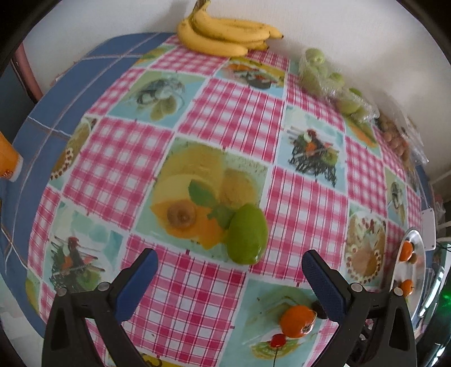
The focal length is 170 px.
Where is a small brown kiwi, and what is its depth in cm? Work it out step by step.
Location: (180, 214)
Edges: (179, 200), (183, 228)
Size in the image = √((183 − 179)² + (228 − 200)²) = 28 px
Actual size ≈ 2.8 cm
Depth = focal length × actual size ÷ size in the image = 170 × 2.8 ÷ 28 = 17.0 cm
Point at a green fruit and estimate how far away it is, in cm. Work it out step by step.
Location: (246, 238)
Edges: (239, 263), (256, 206)
Size in the image = √((256 − 239)² + (263 − 206)²) = 59 px
Actual size ≈ 5.2 cm
Depth = focal length × actual size ÷ size in the image = 170 × 5.2 ÷ 59 = 15.0 cm
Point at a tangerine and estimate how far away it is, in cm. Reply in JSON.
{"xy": [296, 323], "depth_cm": 12.2}
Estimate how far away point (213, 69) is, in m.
0.23
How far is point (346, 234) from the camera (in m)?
0.19
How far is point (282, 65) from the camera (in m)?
0.28
